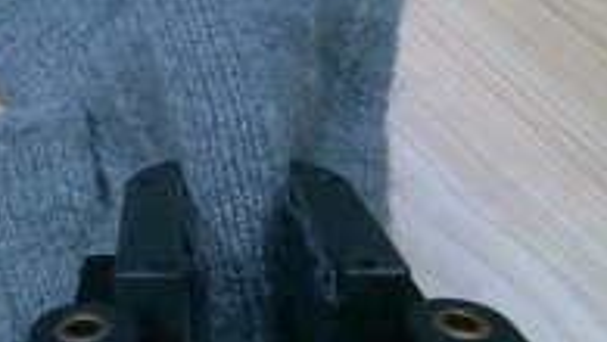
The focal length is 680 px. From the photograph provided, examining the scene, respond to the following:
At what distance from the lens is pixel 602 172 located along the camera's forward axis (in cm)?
23.7

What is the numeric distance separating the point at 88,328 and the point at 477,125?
19.2 centimetres

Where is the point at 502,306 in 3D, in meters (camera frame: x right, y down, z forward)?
(0.058, 0.040, 0.216)

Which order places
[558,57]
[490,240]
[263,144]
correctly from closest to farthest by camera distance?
[263,144]
[490,240]
[558,57]

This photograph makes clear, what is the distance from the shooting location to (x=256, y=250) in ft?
0.301

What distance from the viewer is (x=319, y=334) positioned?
0.253 ft

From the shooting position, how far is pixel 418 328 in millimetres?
71

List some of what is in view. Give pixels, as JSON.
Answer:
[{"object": "grey knitted fingerless glove", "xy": [203, 91]}]

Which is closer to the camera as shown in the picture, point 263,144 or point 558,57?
point 263,144

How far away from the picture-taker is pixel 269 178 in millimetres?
93

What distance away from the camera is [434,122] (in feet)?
0.779

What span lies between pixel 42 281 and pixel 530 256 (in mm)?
158

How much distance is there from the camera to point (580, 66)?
9.91 inches

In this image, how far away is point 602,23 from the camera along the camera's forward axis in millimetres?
259

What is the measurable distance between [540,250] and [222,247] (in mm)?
158

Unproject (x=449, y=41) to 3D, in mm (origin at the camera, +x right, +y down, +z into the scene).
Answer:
(50, -45, 250)

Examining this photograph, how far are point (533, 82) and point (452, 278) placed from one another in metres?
0.077
